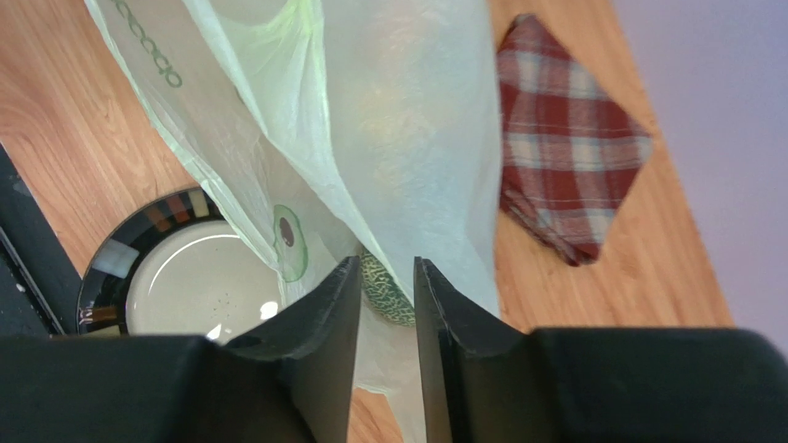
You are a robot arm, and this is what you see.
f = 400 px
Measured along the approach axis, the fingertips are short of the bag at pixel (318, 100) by 0.120m.
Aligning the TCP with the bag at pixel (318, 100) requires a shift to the left.
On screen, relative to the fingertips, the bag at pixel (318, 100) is higher.
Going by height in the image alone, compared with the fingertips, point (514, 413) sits lower.
